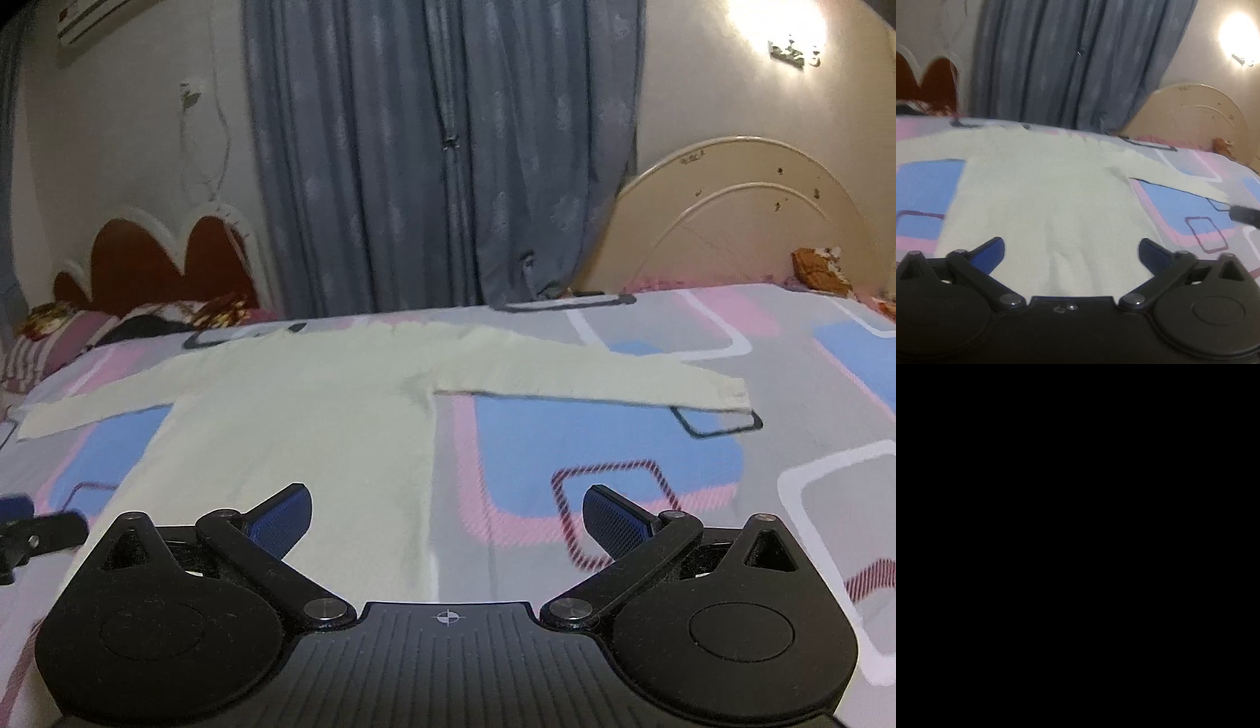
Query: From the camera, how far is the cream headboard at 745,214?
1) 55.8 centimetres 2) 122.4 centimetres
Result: 2)
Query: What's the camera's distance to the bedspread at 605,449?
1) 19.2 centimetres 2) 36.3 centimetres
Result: 2)
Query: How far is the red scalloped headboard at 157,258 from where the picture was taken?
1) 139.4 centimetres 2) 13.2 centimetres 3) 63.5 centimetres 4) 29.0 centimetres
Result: 1)
